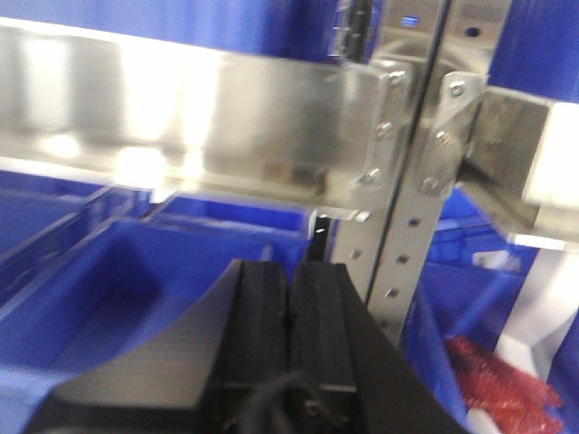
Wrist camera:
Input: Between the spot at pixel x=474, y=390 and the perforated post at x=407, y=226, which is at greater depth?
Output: the spot at pixel x=474, y=390
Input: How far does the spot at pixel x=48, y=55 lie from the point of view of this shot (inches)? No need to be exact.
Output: 12 in
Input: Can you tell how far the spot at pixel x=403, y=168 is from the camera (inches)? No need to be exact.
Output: 19 in
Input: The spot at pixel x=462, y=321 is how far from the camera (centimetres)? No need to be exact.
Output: 100 cm
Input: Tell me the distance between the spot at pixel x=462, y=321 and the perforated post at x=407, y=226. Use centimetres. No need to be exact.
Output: 64 cm
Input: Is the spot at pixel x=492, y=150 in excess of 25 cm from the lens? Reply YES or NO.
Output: YES
